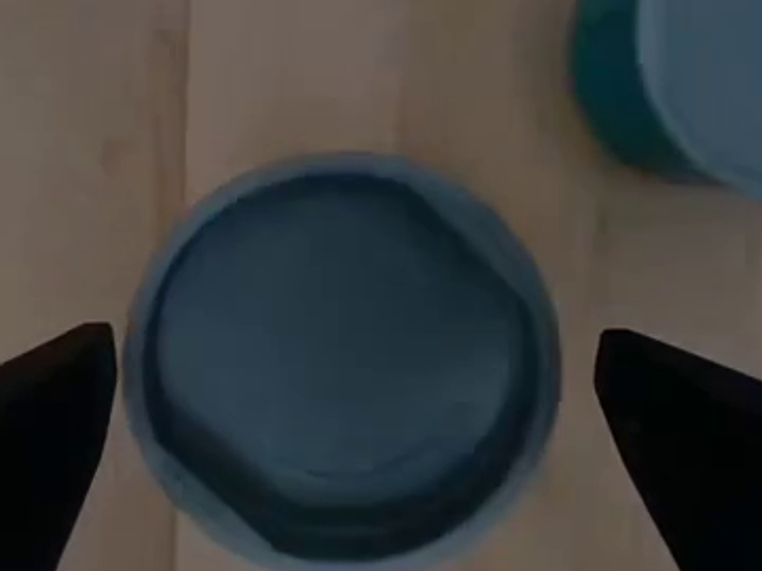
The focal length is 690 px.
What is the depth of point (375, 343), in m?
0.11
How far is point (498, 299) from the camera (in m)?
0.11
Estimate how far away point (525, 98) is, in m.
0.15
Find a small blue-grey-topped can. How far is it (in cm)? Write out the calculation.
Position in the image: (343, 335)
Endpoints: (125, 366), (557, 366)
Size in the image = 557 - 125 = 432 px
Physical size ≈ 6.7 cm
Distance = focal length * physical size / size in the image = 690 * 6.7 / 432 = 10.7 cm
